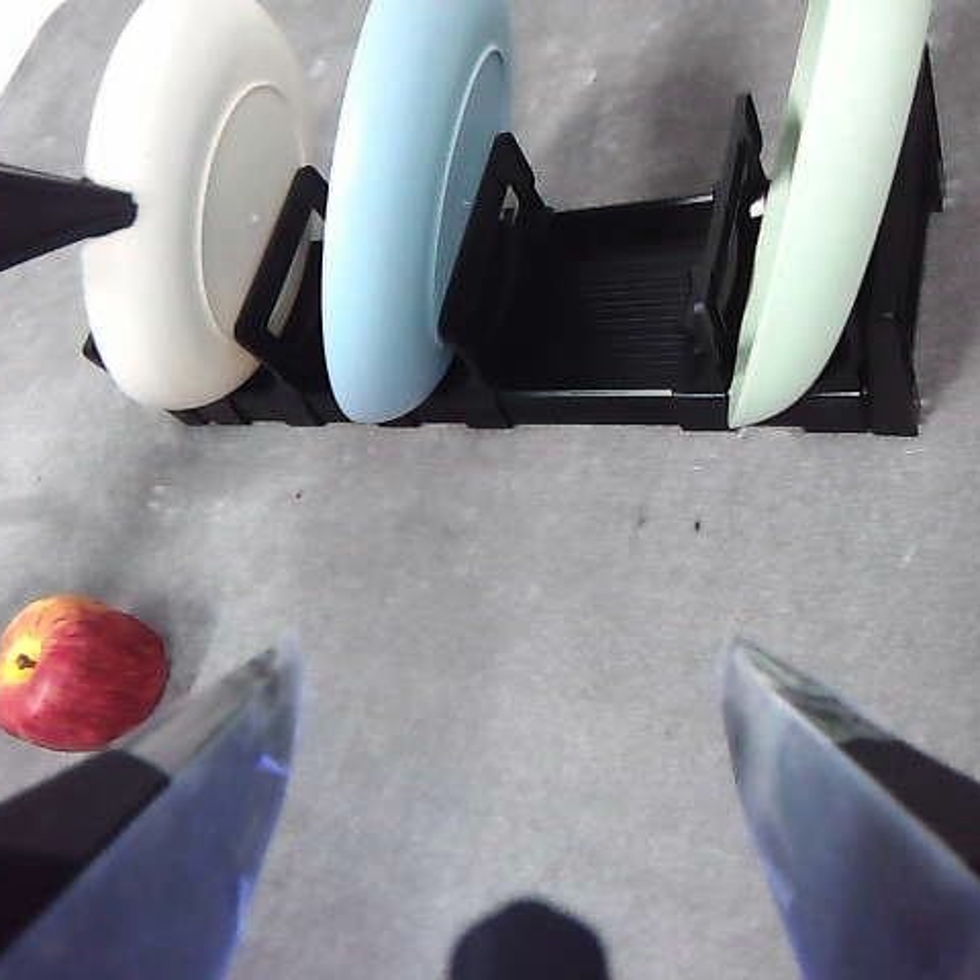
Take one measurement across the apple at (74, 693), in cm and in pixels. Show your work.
True span ≈ 6.7 cm
Edges: (59, 750), (98, 604)
Span in pixels = sqrt((98 - 59)^2 + (750 - 604)^2) = 151 px
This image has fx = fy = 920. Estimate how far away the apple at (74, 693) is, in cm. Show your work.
Distance = focal length * true span / span in pixels = 920 * 6.7 / 151 = 40.8 cm
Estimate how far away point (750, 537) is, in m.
0.358
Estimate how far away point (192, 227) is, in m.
0.374
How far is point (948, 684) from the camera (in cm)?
30.6
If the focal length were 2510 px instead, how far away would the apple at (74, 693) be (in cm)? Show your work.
Distance = focal length * true span / span in pixels = 2510 * 6.7 / 151 = 111.4 cm
